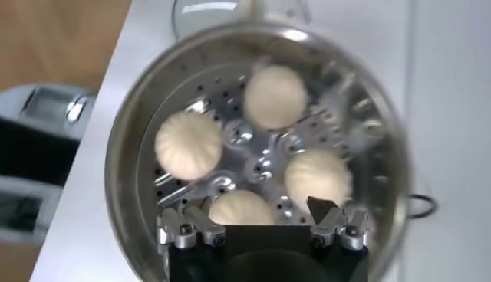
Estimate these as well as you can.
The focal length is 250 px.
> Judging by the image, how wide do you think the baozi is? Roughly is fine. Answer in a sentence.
The baozi is approximately 0.07 m in width.
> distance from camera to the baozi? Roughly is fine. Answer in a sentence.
Relative to the camera, the baozi sits at a depth of 0.26 m.
